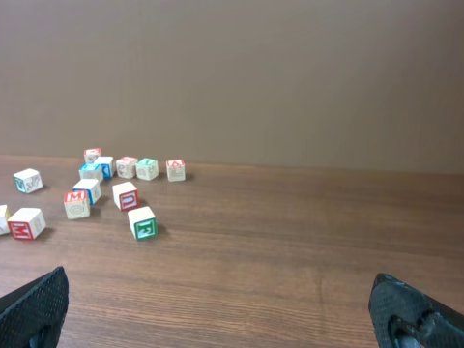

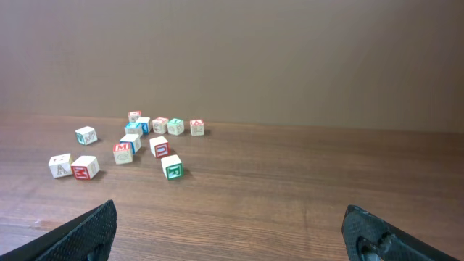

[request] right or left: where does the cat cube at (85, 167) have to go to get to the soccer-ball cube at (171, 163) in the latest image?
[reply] right
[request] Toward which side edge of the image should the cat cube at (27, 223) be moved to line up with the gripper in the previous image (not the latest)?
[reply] right
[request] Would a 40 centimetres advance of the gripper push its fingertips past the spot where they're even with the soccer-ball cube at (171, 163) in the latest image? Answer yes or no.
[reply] yes
